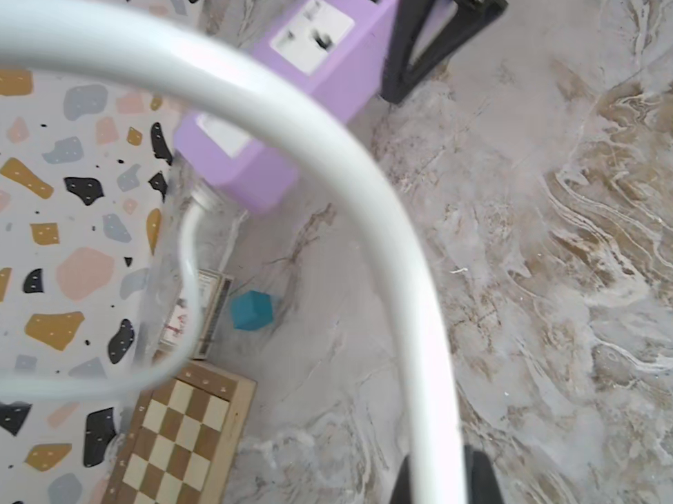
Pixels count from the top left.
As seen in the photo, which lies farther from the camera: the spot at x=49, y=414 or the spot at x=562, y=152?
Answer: the spot at x=49, y=414
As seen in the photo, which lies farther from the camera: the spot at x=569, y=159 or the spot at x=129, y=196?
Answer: the spot at x=129, y=196
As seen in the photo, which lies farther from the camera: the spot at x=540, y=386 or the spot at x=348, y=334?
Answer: the spot at x=348, y=334
